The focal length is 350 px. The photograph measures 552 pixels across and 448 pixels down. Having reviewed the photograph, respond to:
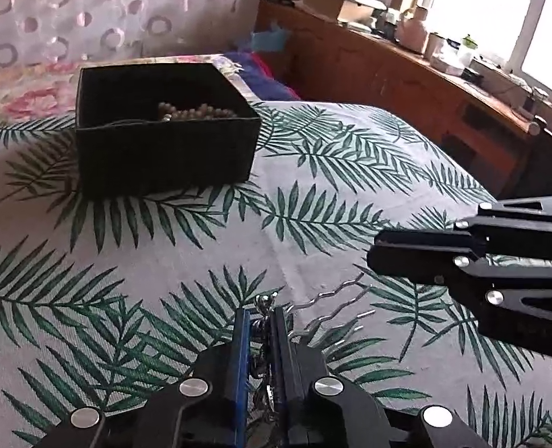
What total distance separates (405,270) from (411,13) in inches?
71.70

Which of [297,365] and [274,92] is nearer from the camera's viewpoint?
[297,365]

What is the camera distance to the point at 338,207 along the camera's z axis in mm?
280

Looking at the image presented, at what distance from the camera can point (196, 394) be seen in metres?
0.073

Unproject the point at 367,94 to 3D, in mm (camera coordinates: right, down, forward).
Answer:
(437, -613, 1536)

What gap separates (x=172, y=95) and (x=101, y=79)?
0.071m

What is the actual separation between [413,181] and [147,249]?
273mm

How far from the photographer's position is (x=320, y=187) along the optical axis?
292mm

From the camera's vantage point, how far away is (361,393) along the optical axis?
75 millimetres

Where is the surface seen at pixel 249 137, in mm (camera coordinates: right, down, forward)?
(-19, -62, 245)

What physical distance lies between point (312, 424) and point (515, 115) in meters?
1.496

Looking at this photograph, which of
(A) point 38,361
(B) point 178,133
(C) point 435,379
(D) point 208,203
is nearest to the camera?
(A) point 38,361

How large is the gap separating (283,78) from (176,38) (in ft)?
2.349

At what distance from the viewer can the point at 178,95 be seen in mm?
311

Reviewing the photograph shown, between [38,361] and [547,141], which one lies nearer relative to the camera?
[38,361]

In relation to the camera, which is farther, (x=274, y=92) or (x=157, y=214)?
(x=274, y=92)

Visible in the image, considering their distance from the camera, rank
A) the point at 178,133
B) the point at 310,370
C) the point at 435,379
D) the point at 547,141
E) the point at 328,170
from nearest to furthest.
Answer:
the point at 310,370 → the point at 435,379 → the point at 178,133 → the point at 328,170 → the point at 547,141

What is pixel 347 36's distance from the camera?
1.535 m

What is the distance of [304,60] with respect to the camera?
5.960ft

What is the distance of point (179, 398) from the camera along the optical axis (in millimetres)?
71

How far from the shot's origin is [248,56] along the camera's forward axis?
1465 mm

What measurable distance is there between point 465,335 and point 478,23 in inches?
76.08

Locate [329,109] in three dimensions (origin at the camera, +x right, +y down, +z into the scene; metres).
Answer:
(0.071, -0.150, 0.440)
